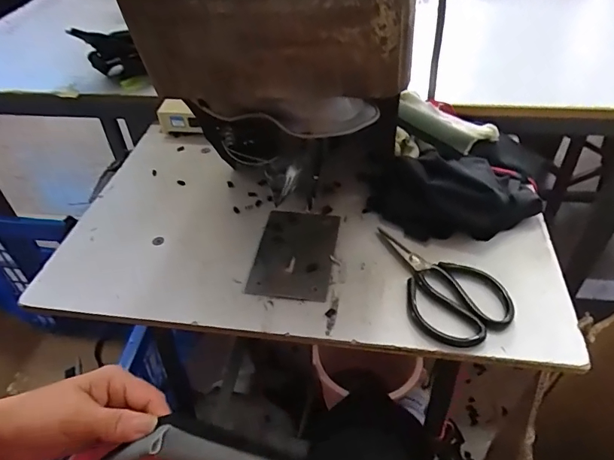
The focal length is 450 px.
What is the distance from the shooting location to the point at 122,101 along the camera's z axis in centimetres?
78.5

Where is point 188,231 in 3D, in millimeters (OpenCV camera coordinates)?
(-154, 2, 590)

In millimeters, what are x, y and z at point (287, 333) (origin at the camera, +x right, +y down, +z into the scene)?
(-21, 107, 470)

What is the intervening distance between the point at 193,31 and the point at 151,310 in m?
0.291

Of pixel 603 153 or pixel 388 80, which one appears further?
pixel 603 153

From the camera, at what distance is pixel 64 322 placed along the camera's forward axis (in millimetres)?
1292

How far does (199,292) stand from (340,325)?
0.165 meters

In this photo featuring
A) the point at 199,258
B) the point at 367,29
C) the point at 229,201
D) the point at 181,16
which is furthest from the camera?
the point at 229,201

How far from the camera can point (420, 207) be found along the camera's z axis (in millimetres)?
559

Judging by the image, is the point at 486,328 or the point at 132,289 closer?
the point at 486,328

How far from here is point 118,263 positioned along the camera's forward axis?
561 mm

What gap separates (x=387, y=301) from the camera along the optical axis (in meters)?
0.489

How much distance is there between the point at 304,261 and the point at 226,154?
230mm

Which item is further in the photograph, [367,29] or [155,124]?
[155,124]

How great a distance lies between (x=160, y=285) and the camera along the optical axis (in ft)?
1.728

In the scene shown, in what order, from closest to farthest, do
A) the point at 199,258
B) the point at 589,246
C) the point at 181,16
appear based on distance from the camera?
the point at 181,16
the point at 199,258
the point at 589,246

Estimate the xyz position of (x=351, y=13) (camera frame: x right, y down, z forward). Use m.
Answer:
(0.034, -0.163, 0.341)

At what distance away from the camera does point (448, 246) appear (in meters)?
0.555

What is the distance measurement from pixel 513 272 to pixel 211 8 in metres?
0.414

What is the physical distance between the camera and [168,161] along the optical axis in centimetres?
69.7

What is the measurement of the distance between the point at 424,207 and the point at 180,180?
1.140 feet

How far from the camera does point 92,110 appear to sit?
0.802m

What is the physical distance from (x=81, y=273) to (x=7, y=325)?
2.849ft
